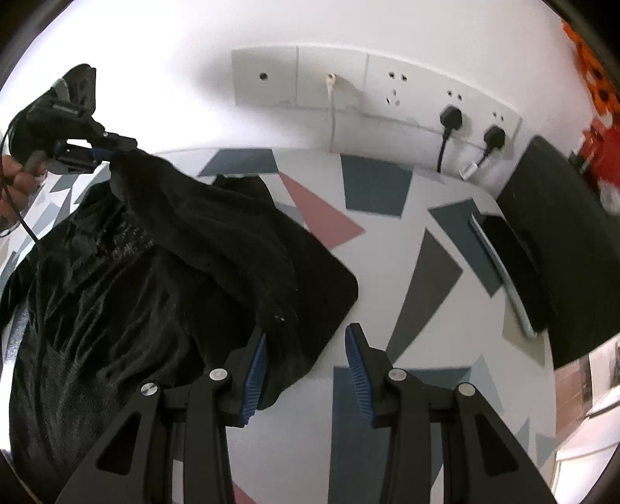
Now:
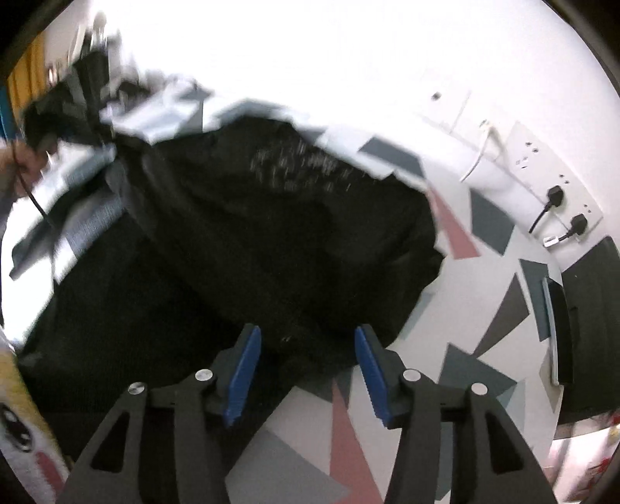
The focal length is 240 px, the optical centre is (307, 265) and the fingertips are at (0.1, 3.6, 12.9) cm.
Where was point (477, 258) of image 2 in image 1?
[363, 235]
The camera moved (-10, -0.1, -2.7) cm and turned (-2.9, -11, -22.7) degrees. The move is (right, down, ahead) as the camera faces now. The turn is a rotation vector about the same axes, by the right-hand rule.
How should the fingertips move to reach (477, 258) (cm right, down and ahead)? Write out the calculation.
In image 1: (363, 235)
Lens distortion: too large to triangulate
Depth by eye ≈ 23.1 cm
Right of the camera ≈ 20.1 cm
Down from the camera ≈ -0.8 cm
From the fingertips = (right, down, depth) - fingertips = (20.1, -0.8, 23.1) - (0.1, 3.6, 12.9) = (20.0, -4.4, 10.2) cm
Is that point where the fingertips would close? no
